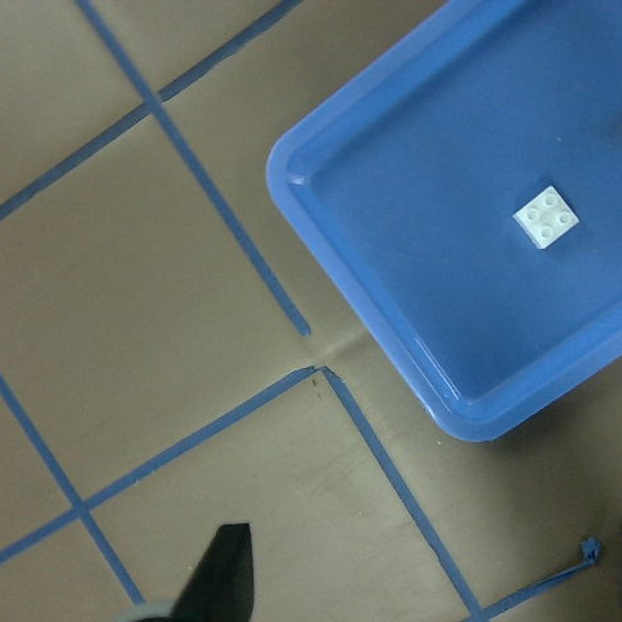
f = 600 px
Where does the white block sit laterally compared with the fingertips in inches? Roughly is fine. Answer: 4 in right.
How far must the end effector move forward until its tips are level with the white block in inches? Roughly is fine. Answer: 11 in.
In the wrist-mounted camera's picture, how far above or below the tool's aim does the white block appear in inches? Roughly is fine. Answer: 4 in up.
